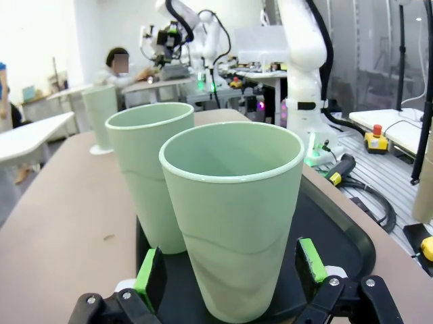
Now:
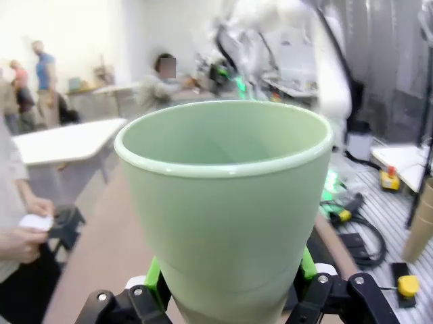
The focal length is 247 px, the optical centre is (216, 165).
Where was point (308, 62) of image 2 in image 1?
[266, 43]
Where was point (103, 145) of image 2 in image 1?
[46, 138]
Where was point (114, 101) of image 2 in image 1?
[68, 105]
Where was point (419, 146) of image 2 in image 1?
[399, 109]
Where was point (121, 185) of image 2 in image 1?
[56, 168]
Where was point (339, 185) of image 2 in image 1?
[321, 148]
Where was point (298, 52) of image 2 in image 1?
[256, 34]
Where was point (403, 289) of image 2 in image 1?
[430, 253]
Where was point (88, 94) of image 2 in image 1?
[43, 101]
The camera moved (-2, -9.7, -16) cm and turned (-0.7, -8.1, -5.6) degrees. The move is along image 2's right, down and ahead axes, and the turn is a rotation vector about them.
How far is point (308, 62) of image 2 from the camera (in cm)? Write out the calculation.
Same point in image 1: (266, 43)
Lens distortion: too large to triangulate
Estimated depth ≈ 202.4 cm
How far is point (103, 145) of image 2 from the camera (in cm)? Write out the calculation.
Same point in image 1: (46, 138)
Lens distortion: too large to triangulate
Estimated depth ≈ 112.4 cm
